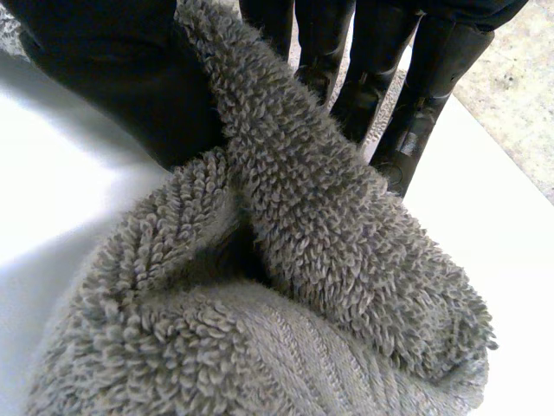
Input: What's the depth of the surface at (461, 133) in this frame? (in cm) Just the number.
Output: 53.7
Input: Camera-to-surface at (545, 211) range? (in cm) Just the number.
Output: 53.7
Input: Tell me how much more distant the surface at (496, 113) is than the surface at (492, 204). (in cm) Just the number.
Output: 11.2
